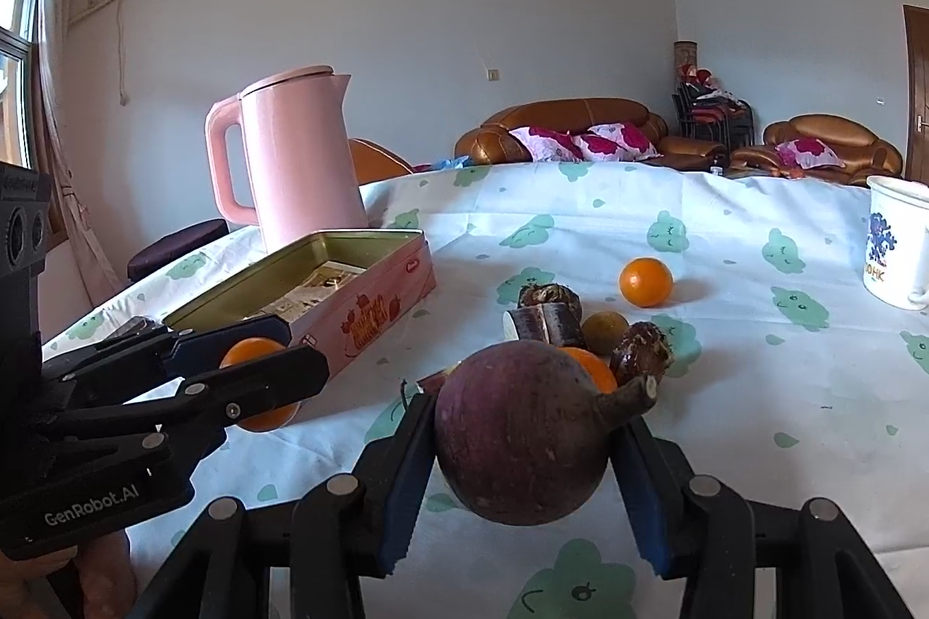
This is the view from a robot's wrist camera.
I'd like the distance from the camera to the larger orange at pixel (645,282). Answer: 11.2 inches
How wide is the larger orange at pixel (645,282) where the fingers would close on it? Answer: 1.5 inches
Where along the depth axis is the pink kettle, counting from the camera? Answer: 16.5 inches
